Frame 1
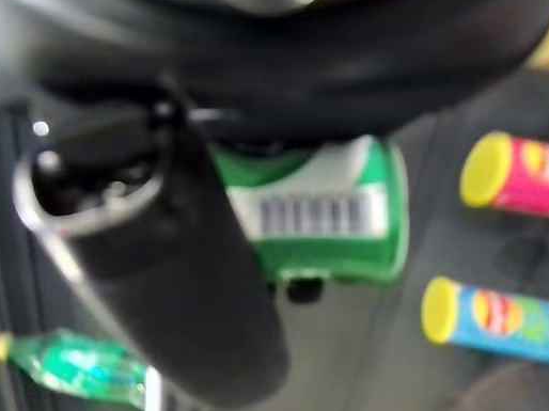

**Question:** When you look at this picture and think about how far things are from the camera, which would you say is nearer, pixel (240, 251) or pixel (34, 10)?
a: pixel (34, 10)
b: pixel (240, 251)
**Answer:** a

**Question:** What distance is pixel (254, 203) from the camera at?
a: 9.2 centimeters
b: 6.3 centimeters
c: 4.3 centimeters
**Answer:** a

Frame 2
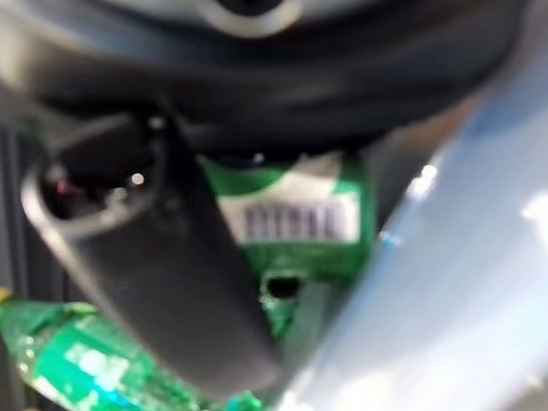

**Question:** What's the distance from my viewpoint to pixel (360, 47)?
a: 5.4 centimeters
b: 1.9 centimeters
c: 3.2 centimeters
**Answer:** a

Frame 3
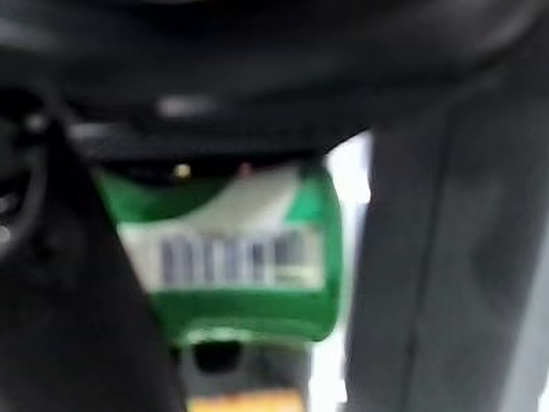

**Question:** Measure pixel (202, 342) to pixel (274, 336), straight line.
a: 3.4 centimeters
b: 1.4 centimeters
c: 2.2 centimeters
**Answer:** a

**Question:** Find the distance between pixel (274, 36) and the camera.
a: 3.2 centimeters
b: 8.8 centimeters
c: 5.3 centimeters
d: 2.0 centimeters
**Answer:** c

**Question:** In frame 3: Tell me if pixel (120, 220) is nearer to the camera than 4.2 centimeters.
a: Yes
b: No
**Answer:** b

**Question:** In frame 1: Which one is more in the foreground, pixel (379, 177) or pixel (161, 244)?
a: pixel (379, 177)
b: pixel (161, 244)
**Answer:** b

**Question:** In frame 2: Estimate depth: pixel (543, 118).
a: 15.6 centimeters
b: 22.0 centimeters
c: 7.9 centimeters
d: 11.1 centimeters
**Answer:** c

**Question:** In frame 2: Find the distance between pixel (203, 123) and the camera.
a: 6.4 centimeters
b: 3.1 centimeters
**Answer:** a

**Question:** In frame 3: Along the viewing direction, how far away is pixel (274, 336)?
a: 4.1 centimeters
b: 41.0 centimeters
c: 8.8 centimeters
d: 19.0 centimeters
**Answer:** c

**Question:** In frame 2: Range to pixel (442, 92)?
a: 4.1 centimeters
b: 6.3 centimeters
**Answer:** b

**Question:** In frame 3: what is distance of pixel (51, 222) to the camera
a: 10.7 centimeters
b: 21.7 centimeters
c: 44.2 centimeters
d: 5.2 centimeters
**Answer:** d

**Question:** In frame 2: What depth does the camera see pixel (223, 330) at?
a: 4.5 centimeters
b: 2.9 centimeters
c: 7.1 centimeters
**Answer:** c

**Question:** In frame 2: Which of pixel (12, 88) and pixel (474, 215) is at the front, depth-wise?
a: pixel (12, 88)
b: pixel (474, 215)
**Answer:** a

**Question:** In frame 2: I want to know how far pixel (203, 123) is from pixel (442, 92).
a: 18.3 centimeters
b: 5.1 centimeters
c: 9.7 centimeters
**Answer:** b

